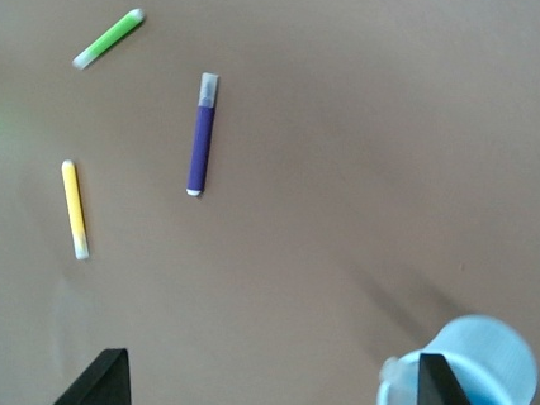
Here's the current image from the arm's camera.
how far from the blue marker near 204,117 are the gripper tips right now
(in m) Just the number.

0.39

